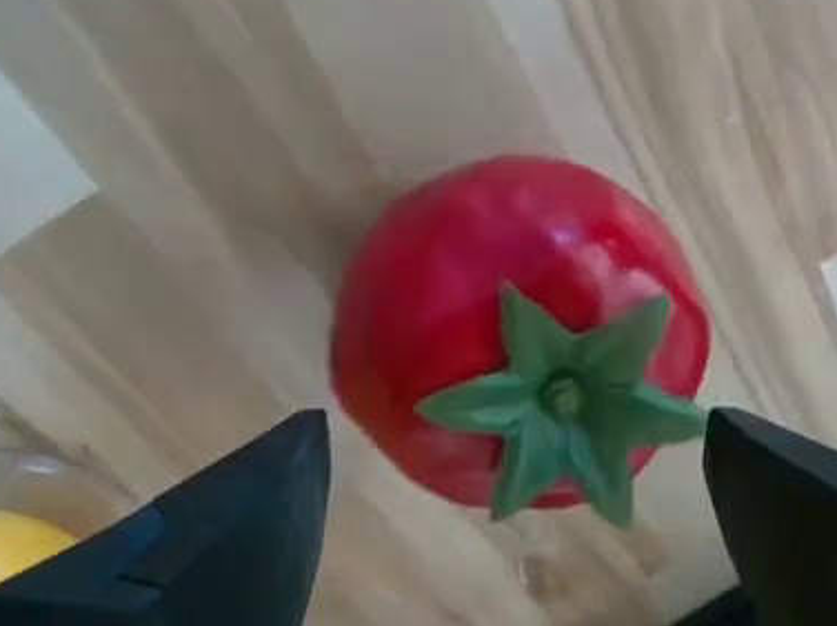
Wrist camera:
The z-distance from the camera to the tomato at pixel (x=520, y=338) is 11.5 cm.
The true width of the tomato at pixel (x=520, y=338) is 7.0 cm.
